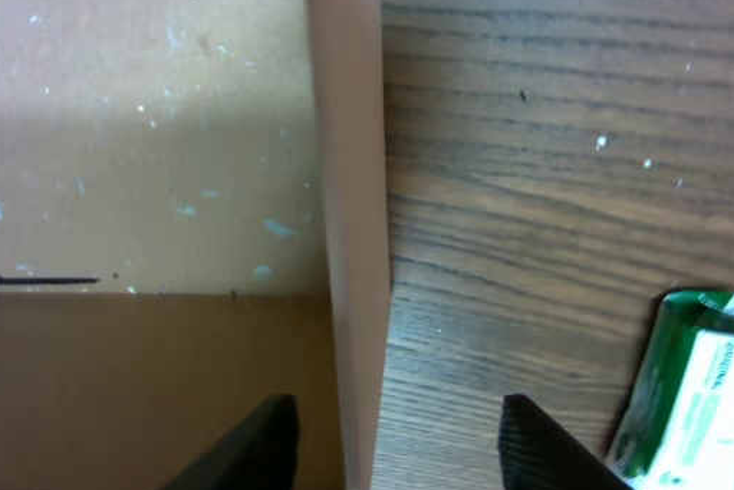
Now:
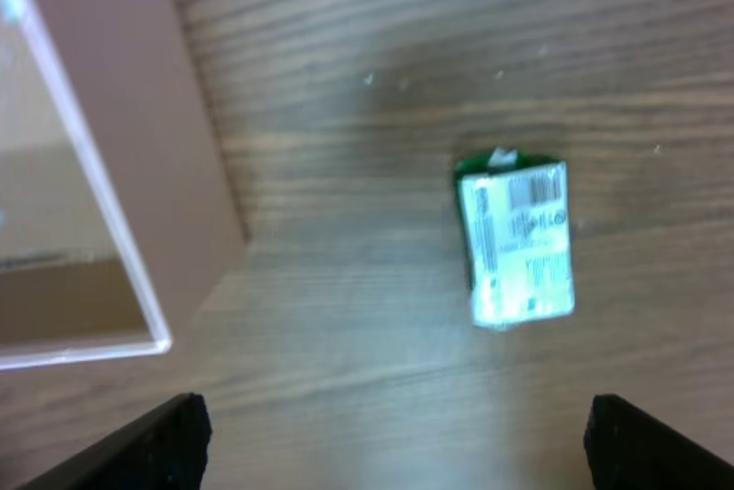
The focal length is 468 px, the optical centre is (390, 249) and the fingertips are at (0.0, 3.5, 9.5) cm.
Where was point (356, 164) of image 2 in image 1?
[538, 251]
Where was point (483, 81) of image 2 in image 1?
out of view
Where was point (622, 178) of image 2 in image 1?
out of view
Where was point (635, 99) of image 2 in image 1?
out of view
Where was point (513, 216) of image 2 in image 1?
out of view
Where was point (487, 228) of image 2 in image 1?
[708, 409]
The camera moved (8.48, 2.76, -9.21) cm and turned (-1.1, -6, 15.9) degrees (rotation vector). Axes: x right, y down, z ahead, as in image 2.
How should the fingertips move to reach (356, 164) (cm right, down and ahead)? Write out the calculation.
Match in image 1: (538, 251)
Lens distortion: small
Without the rotation = (538, 251) rotated by (1.1, 6, -15.9) degrees = (587, 193)
Shift in x = 587 − 356 = 231 px
Pixels from centre = 587 − 390 = 197 px
Depth = (focal length × move right − pixels from centre × move ahead) ÷ shift = (468 × 8.48 − 197 × (-9.21)) ÷ 231 = (3968.64 − (-1814.37)) ÷ 231 = 5783.01 ÷ 231 = 25.0 cm
Right of the camera = (x − centre x) × depth ÷ focal length = (356 − 390) × 25.0 ÷ 468 = -1.8 cm
Down from the camera = (y − centre y) × depth ÷ focal length = (164 − 249) × 25.0 ÷ 468 = -4.5 cm
Offset = (right, down, depth) − fingertips = (-1.8, -4.5, 25.0) − (0.0, 3.5, 9.5) = (-1.8, -8.0, 15.5) cm
Is that point where the fingertips would close? no
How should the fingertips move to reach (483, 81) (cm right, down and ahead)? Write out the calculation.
Match in image 1: out of view, so can't triangulate
Estimated depth ≈ 23.5 cm
Right of the camera = (x − centre x) × depth ÷ focal length = (483 − 390) × 23.5 ÷ 468 = 4.7 cm
Down from the camera = (y − centre y) × depth ÷ focal length = (81 − 249) × 23.5 ÷ 468 = -8.4 cm
Offset = (right, down, depth) − fingertips = (4.7, -8.4, 23.5) − (0.0, 3.5, 9.5) = (4.7, -11.9, 14.0) cm
Is that point where the fingertips would close? no
